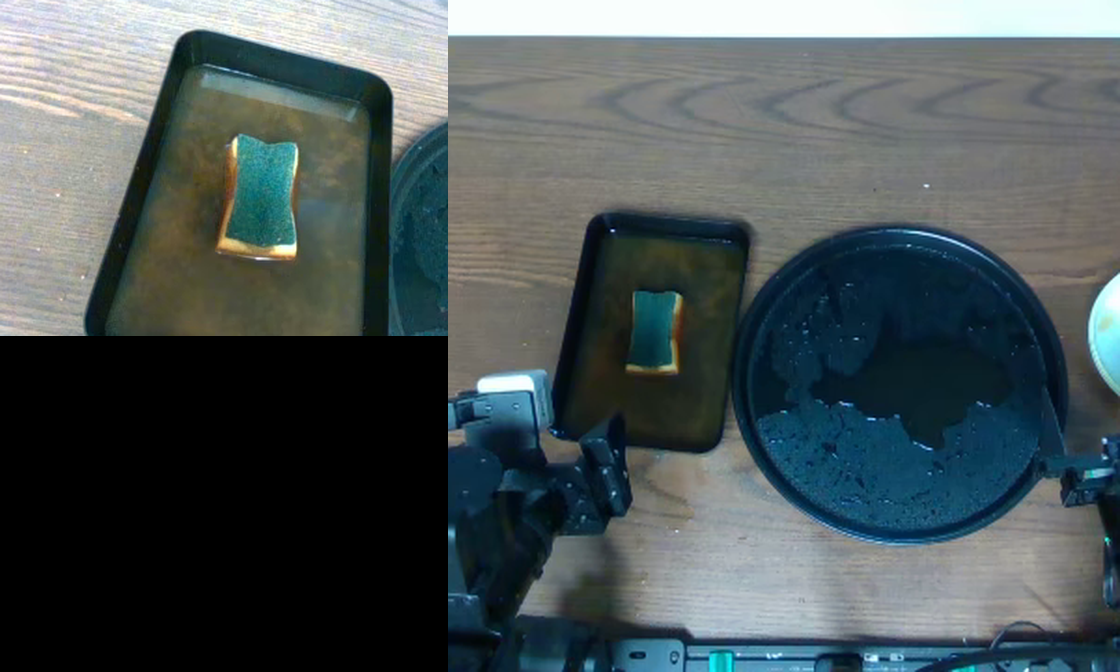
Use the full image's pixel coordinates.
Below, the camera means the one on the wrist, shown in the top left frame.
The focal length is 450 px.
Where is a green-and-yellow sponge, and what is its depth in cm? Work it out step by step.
Pixel: (263, 197)
Endpoints: (226, 194), (293, 202)
Apparent span = √((293 − 226)² + (202 − 194)²) = 67 px
True span ≈ 4.9 cm
Depth = focal length × true span / apparent span = 450 × 4.9 / 67 = 32.9 cm
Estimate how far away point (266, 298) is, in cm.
32.2
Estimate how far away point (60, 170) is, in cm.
33.3
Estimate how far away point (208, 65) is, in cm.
39.6
